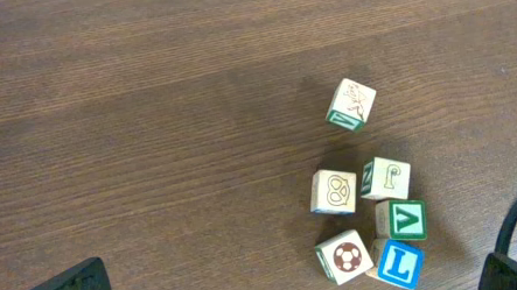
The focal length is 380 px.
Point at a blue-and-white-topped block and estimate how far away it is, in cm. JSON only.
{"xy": [396, 257], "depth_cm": 28.3}
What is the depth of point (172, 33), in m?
0.341
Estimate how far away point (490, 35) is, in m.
0.389
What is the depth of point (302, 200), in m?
0.317
